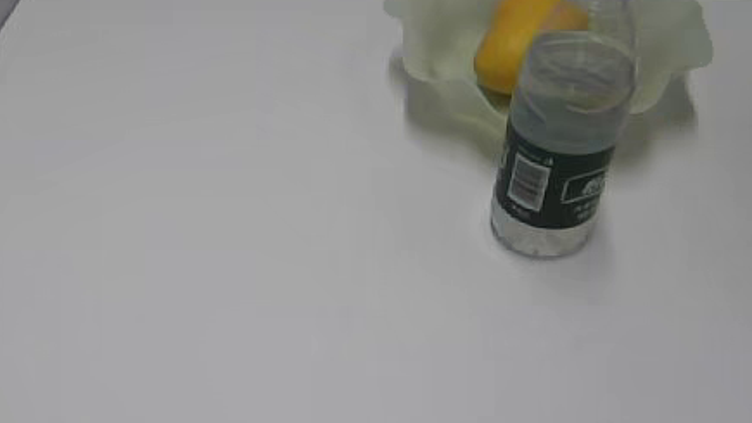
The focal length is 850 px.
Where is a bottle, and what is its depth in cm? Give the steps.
Location: (567, 113)
Edges: (520, 76), (626, 108)
Span in the image = sqrt((626 - 520)^2 + (108 - 76)^2) = 111 px
True span: about 5.4 cm
Depth = focal length * true span / span in the image = 850 * 5.4 / 111 = 41.4 cm
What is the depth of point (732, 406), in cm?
42.3
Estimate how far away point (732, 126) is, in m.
0.572
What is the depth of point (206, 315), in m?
0.452
